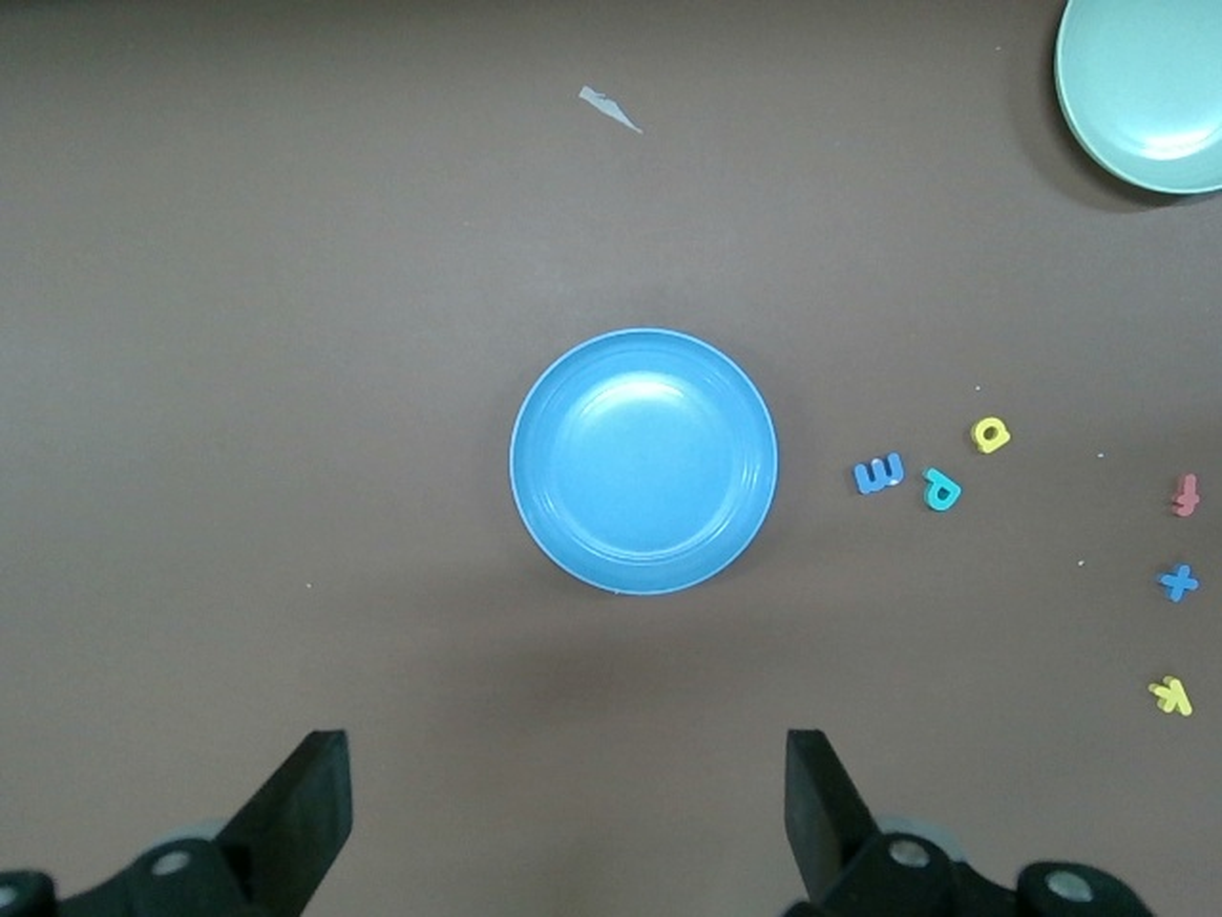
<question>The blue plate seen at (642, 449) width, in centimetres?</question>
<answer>19.6 cm.</answer>
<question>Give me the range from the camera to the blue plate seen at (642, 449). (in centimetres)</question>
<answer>56.4 cm.</answer>
